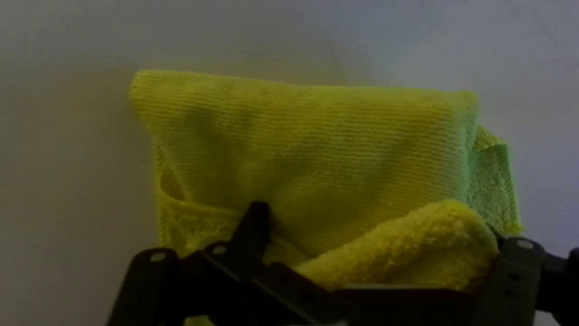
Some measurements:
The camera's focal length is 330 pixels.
camera to the spot at pixel (429, 158) distance pls 12.8 centimeters.
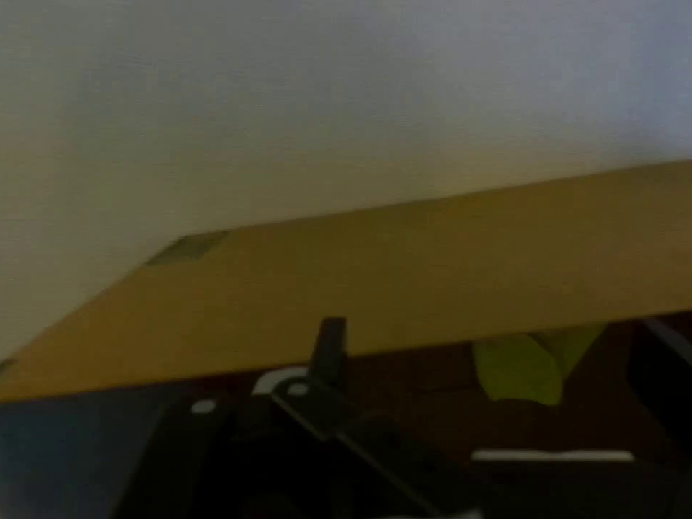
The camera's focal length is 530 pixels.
camera to the spot at pixel (449, 300) distance pls 23.1 centimeters.
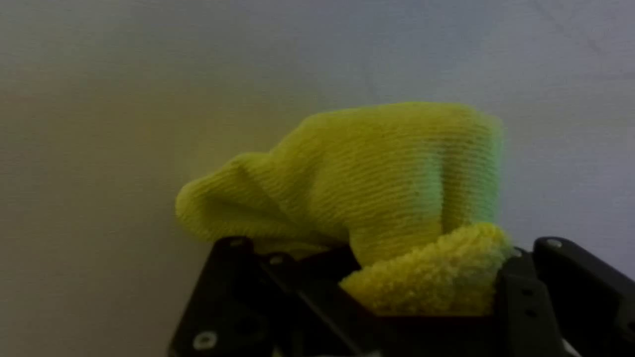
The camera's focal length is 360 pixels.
camera to the spot at pixel (440, 184) distance pls 12.1 centimeters.
